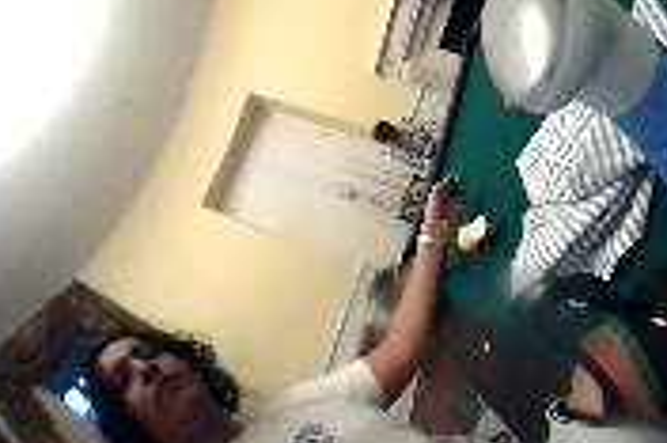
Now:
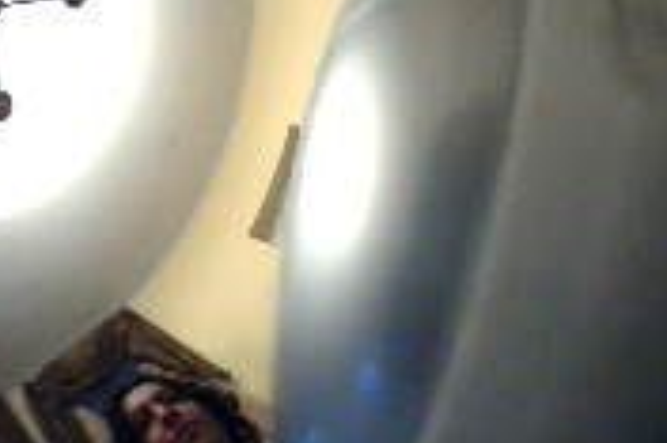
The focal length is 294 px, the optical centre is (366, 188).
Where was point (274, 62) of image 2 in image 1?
[238, 28]
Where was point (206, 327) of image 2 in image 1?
[159, 298]
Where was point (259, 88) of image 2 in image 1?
[220, 54]
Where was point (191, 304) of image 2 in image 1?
[142, 276]
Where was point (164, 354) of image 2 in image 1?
[118, 326]
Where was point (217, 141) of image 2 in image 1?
[173, 107]
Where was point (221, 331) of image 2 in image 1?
[175, 302]
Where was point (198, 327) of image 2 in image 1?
[151, 299]
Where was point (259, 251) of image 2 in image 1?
[213, 221]
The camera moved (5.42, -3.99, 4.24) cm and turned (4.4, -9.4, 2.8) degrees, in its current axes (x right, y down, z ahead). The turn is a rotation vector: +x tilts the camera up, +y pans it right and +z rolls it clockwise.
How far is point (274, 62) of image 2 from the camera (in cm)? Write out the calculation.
Match in image 1: (238, 28)
Lens distortion: too large to triangulate
Estimated depth ≈ 348.9 cm
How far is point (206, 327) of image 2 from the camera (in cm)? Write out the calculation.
Match in image 1: (159, 298)
Lens distortion: too large to triangulate
Estimated depth ≈ 261.0 cm
